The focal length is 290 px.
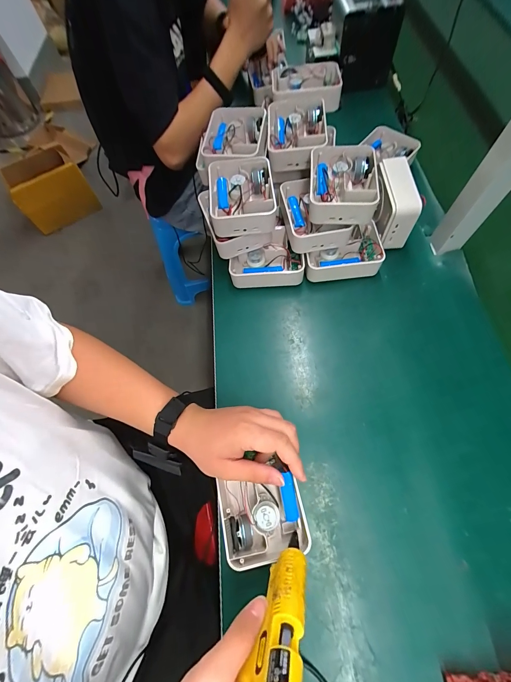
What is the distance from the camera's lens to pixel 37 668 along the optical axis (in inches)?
9.43

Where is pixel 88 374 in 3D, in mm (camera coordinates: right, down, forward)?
(-220, 44, 382)

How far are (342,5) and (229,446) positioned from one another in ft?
2.96

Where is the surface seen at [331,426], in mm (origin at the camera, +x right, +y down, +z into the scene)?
(113, 126, 431)

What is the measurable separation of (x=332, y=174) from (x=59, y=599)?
0.61 metres

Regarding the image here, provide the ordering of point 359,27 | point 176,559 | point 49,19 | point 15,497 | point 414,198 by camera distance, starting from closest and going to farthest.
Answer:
1. point 15,497
2. point 414,198
3. point 176,559
4. point 359,27
5. point 49,19

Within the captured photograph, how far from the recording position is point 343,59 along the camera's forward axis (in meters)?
0.68

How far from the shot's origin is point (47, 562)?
25.9cm

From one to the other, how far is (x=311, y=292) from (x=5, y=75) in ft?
6.56

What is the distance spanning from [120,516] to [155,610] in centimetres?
17.5

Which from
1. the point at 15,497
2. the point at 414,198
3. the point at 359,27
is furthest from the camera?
the point at 359,27

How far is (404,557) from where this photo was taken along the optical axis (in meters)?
0.36

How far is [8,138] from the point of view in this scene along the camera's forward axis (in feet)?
5.50

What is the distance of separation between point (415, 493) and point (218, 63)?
943mm

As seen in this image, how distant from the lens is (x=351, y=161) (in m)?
0.46

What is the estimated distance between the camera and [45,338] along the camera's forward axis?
345 mm

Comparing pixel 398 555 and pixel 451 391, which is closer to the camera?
pixel 398 555

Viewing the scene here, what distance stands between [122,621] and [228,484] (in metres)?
0.19

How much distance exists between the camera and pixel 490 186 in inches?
15.58

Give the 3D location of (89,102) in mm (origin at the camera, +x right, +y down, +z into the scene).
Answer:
(-366, -524, 638)

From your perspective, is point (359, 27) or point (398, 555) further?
point (359, 27)

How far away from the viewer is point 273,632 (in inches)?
9.91

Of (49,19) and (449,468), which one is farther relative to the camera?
(49,19)
